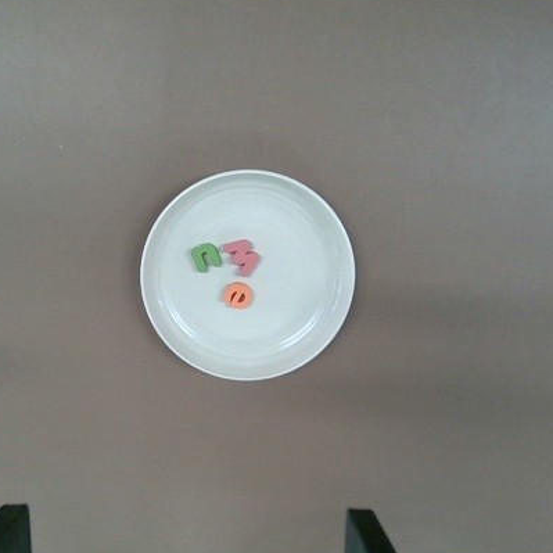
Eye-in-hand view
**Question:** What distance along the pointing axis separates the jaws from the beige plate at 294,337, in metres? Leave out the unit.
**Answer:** 0.363

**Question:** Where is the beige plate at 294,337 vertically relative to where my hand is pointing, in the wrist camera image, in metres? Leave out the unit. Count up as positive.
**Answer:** +0.006

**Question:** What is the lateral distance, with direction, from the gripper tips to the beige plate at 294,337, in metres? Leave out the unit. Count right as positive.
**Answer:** +0.079

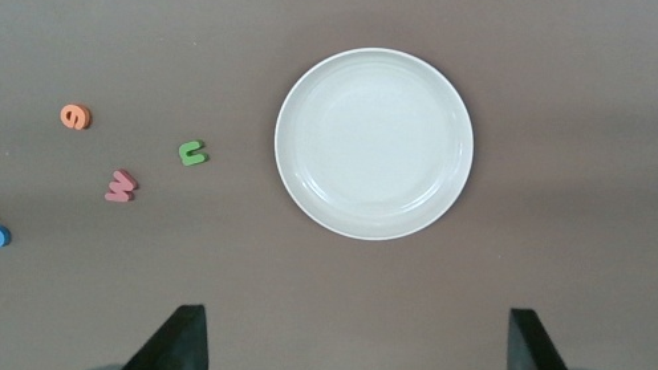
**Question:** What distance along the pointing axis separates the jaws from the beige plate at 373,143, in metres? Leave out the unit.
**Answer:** 0.370

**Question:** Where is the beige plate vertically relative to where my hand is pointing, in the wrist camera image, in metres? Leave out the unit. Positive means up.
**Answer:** +0.006

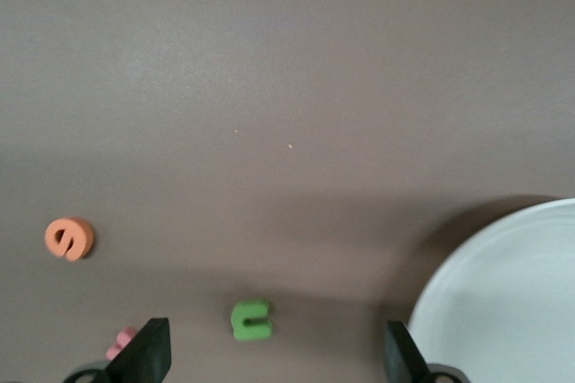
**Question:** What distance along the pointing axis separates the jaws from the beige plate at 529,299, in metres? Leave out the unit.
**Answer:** 0.060

